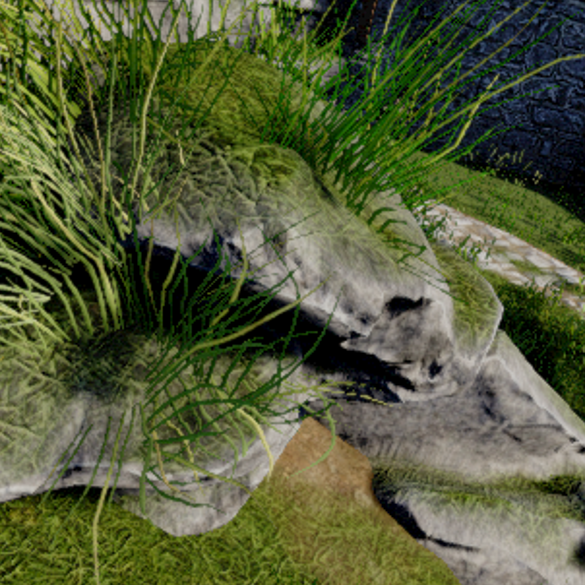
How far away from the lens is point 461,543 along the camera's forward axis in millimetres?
3301

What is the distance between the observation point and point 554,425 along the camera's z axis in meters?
3.59

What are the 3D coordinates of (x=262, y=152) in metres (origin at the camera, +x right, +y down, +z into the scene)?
(-0.11, -0.47, 2.08)

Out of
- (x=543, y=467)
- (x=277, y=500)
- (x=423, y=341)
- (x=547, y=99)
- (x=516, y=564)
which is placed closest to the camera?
(x=423, y=341)

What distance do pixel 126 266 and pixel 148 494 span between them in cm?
93

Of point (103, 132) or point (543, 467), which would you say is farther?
point (543, 467)

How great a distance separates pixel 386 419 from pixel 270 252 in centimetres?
186

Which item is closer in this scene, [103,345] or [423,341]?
[103,345]

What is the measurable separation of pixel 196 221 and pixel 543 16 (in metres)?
18.3

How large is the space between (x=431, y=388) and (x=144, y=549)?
125cm

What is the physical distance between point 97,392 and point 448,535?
2.11 metres

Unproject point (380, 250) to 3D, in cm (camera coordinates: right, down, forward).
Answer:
(29, -15, 227)

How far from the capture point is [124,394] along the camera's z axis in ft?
6.66

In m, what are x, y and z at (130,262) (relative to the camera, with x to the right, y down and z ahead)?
(-0.56, -0.10, 2.05)

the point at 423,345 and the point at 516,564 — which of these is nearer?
the point at 423,345

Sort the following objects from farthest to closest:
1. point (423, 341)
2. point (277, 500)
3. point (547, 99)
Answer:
point (547, 99), point (277, 500), point (423, 341)

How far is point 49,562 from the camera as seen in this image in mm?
1979

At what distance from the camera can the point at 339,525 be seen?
292cm

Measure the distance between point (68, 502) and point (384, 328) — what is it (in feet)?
4.34

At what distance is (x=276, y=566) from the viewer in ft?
8.14

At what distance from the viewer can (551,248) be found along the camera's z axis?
13311mm

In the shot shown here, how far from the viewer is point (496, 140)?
19.5m

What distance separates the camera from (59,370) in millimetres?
1979
